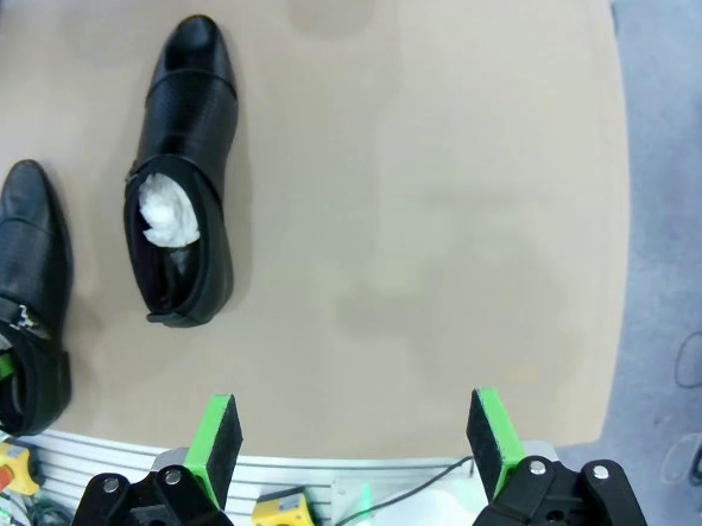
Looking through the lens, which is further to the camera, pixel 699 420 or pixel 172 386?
pixel 699 420

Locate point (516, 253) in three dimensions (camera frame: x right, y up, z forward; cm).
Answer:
(15.2, 1.0, 37.9)

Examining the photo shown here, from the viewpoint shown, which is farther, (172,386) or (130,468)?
(130,468)

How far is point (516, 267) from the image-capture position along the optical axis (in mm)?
380

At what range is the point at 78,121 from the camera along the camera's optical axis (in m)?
0.366

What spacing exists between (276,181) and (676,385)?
1.722 meters

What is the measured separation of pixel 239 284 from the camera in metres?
0.381

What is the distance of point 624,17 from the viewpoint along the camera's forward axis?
1196 millimetres

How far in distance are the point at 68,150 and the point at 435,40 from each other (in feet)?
1.241

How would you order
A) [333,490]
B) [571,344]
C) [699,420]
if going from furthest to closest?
[699,420] > [333,490] > [571,344]

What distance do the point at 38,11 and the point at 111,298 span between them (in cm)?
36.5

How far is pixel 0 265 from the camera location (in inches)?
12.44

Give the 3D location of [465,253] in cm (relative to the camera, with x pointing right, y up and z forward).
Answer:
(10.2, 0.9, 37.9)

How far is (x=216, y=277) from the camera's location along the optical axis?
12.26 inches

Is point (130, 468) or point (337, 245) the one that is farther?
point (130, 468)

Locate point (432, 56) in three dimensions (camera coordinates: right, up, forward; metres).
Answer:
(0.075, 0.190, 0.361)

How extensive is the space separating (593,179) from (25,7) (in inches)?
26.62

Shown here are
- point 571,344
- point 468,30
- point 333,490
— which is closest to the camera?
point 468,30

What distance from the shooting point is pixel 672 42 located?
1.197m

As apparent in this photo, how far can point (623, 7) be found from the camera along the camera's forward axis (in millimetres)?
1192

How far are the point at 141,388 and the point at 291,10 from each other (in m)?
0.399

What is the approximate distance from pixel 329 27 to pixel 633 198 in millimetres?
1331

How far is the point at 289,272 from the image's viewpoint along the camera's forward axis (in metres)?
0.380
